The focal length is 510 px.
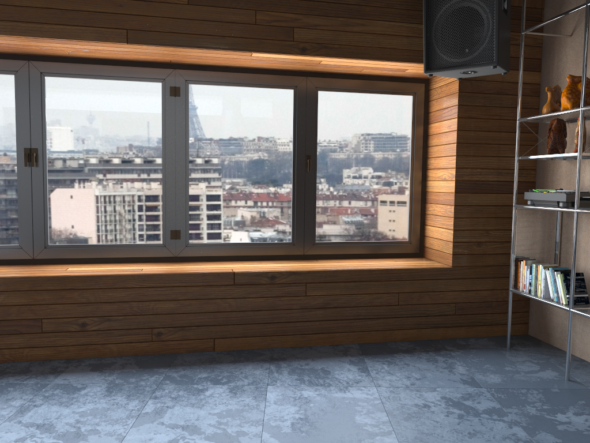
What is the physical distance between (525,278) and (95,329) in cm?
281

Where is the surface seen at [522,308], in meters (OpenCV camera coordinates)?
(1.71, 0.66, 3.85)

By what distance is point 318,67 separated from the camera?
3.70 meters

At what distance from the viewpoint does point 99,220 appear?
3626mm

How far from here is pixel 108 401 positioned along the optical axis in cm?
260

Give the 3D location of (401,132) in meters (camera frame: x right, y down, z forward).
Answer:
(0.84, -0.69, 4.04)

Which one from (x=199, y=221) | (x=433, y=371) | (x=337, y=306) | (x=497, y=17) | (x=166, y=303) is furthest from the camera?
(x=199, y=221)

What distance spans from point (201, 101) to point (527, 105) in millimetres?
2376

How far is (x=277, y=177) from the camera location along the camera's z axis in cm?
387

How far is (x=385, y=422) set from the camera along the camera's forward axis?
7.93 feet

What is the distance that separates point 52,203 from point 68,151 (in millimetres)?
377

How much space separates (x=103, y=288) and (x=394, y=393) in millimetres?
1870

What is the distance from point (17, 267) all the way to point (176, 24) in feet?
6.25

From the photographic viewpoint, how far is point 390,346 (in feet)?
11.6

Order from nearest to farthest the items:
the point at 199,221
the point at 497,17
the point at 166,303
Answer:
1. the point at 497,17
2. the point at 166,303
3. the point at 199,221

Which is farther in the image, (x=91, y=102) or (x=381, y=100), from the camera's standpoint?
(x=381, y=100)

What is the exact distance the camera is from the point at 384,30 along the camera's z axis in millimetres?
3460

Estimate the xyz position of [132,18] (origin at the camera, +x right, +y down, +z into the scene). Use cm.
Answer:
(-100, -124, 313)

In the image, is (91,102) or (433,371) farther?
(91,102)

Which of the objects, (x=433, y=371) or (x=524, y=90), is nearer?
(x=433, y=371)

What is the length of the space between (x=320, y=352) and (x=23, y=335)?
1.87 metres

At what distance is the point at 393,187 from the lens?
4.06 m

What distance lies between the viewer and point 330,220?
398cm
